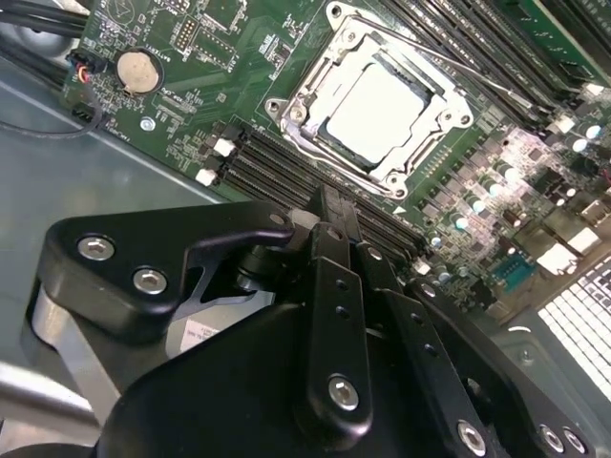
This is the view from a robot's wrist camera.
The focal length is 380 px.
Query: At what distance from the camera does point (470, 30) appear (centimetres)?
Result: 19.2 cm.
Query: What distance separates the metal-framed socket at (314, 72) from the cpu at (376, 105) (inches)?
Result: 1.5 in.
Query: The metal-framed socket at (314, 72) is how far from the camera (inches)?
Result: 7.7 in.
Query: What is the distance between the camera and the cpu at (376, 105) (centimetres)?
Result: 20.4 cm.
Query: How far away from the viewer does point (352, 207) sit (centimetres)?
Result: 15.1 cm.
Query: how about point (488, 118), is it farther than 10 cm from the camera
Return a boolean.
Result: True
